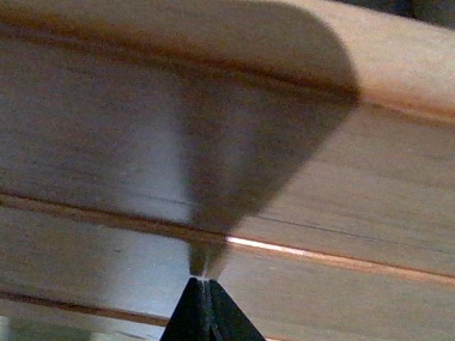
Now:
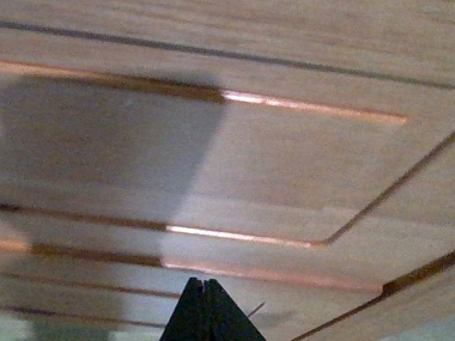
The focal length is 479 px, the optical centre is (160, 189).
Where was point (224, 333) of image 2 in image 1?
on the gripper
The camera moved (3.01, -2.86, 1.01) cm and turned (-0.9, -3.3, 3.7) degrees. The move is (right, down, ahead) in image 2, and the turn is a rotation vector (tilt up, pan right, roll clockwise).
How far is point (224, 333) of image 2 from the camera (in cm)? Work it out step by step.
In image 1: it moves with the camera, so can't triangulate
Depth by eye ≈ 8.1 cm
